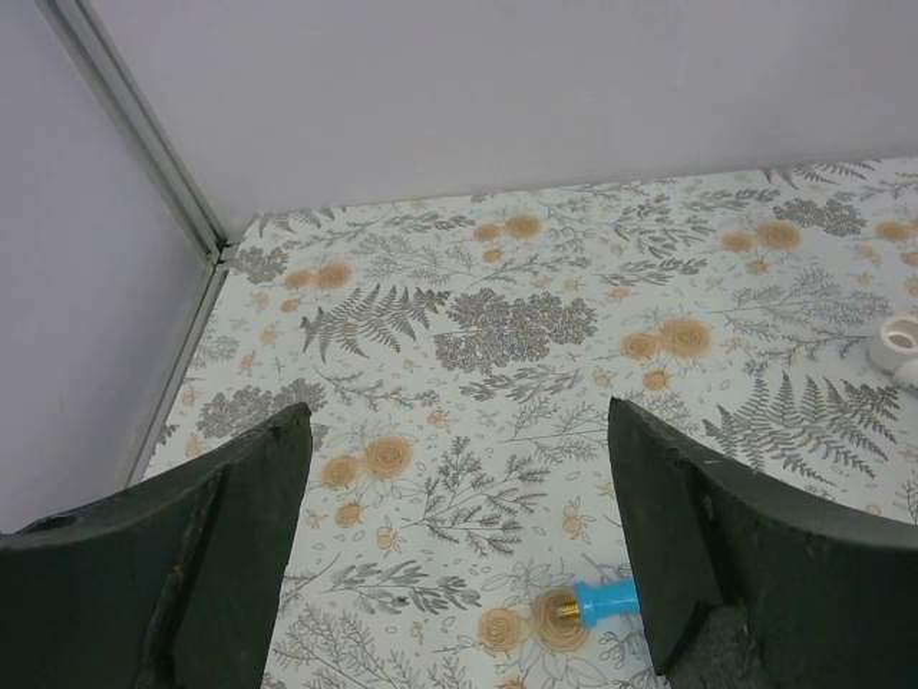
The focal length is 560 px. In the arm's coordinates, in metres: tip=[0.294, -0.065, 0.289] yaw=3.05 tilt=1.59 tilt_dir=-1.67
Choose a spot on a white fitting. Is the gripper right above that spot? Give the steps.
White fitting: pixel (894, 348)
Going straight down, the gripper lands at: (515, 663)
Offset right in the picture ≈ 0.311 m
Offset up in the picture ≈ 0.201 m
Picture right, in the arm's axes = (cos(yaw), sin(yaw)) = (cos(3.05), sin(3.05)) = (-0.996, 0.091)
Picture up, in the arm's axes = (-sin(yaw), cos(yaw)) = (-0.091, -0.996)
Move = offset right × picture right + offset up × picture up = 0.311 × (-0.996, 0.091) + 0.201 × (-0.091, -0.996) = (-0.328, -0.172) m
Goal = tip + move = (0.294, -0.065) + (-0.328, -0.172) = (-0.034, -0.237) m
Length of the move = √((-0.328)² + (-0.172)²) = 0.370 m
Lined up (within 0.02 m)? 0.370 ≥ 0.02, so no
